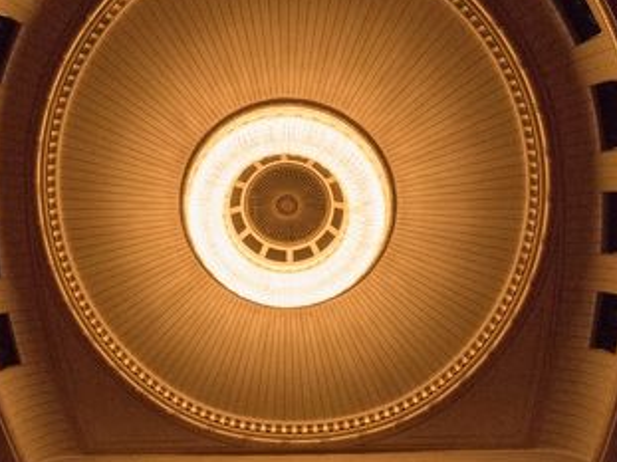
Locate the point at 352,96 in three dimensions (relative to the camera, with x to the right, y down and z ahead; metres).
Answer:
(0.70, -2.19, 11.78)

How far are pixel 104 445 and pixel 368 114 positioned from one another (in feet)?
23.3

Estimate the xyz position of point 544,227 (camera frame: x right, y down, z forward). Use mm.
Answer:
(3704, -73, 11638)

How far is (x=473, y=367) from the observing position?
1219 cm

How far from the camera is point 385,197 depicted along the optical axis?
1130cm

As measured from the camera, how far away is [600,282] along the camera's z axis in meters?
11.5

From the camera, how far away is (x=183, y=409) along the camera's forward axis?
12.3 metres

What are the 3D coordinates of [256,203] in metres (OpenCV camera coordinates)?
(-0.88, -0.47, 12.21)

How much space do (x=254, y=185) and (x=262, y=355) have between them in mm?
2929

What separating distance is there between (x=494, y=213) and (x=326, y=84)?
3449 millimetres

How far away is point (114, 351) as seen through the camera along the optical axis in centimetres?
1223

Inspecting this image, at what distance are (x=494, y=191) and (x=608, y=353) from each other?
3019mm

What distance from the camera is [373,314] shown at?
12513mm

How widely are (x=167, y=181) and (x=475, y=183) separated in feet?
16.6

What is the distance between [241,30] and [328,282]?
419cm

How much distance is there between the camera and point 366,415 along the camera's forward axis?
41.0ft

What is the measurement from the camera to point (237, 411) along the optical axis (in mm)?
12536

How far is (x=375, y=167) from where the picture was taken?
1128 centimetres
